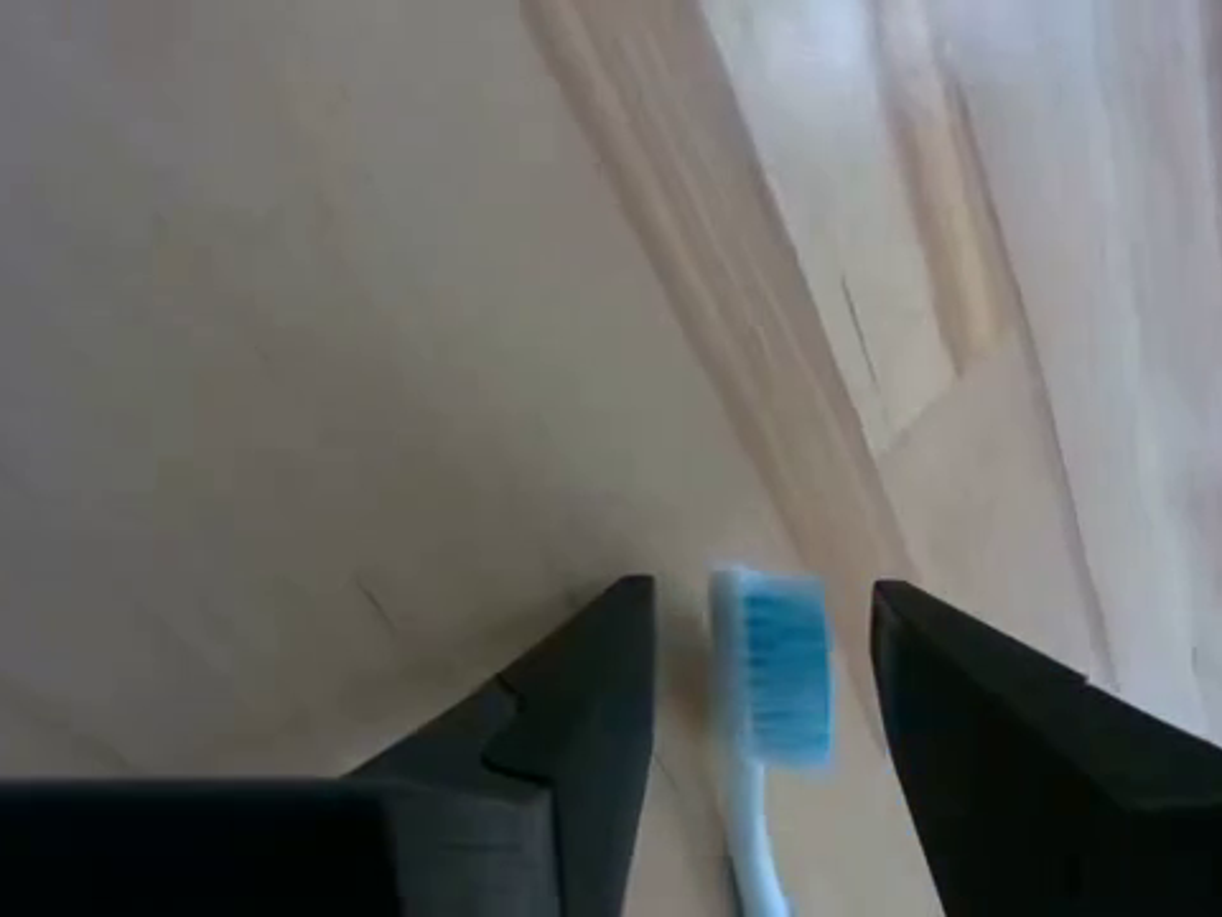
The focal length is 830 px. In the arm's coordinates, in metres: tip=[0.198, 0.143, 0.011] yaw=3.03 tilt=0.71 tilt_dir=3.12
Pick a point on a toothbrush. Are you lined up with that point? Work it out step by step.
Toothbrush: pixel (770, 627)
Where the gripper would land if lowered straight down: (728, 591)
Offset right in the picture ≈ 0.005 m
Offset up in the picture ≈ -0.005 m
Picture right, in the arm's axes = (cos(yaw), sin(yaw)) = (cos(3.03), sin(3.03)) = (-0.994, 0.111)
Picture up, in the arm's axes = (-sin(yaw), cos(yaw)) = (-0.111, -0.994)
Move = offset right × picture right + offset up × picture up = 0.005 × (-0.994, 0.111) + (-0.005) × (-0.111, -0.994) = (-0.004, 0.006) m
Target = tip + move = (0.198, 0.143) + (-0.004, 0.006) = (0.194, 0.149) m
Length of the move = √((-0.004)² + 0.006²) = 0.007 m
Lined up (within 0.02 m)? 0.007 < 0.02, so yes
